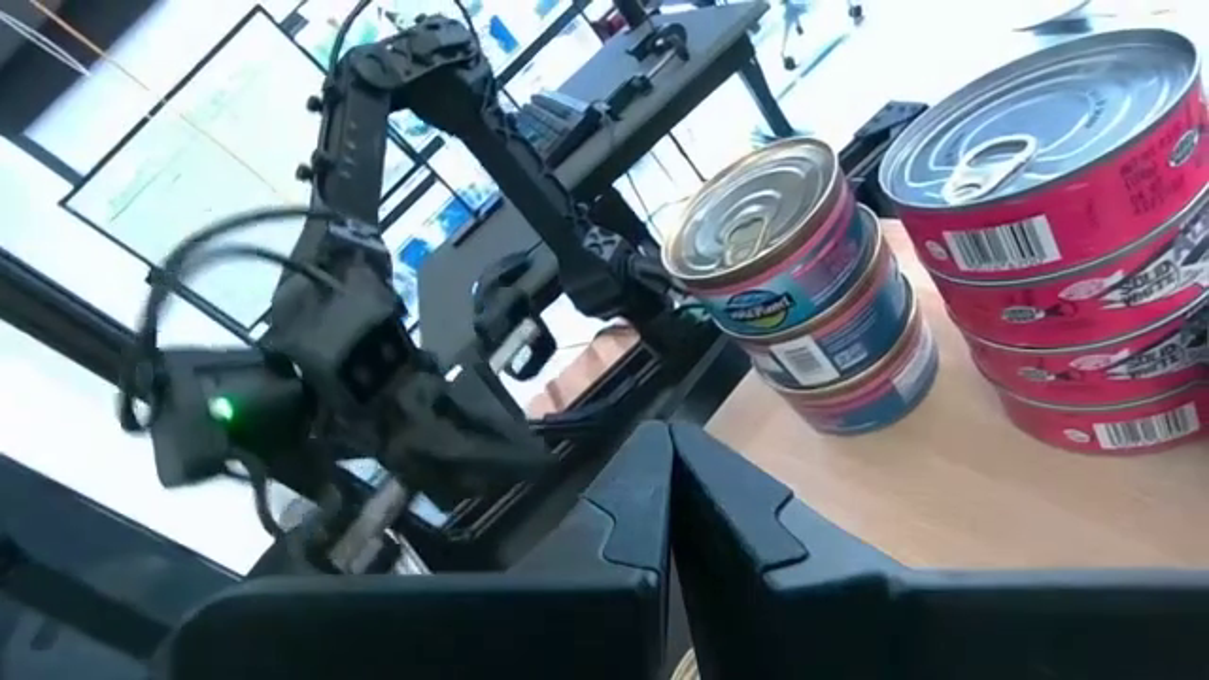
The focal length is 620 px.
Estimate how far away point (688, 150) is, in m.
2.795
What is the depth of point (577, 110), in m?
0.996
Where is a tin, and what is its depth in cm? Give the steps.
Position in the image: (854, 407)
Endpoints: (803, 418), (935, 347)
Apparent span = √((935 − 803)² + (418 − 347)²) = 150 px
Real span ≈ 7.4 cm
Depth = focal length × real span / apparent span = 620 × 7.4 / 150 = 30.6 cm
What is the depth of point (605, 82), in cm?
108.5
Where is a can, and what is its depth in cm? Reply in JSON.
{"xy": [1051, 163], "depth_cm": 19.7}
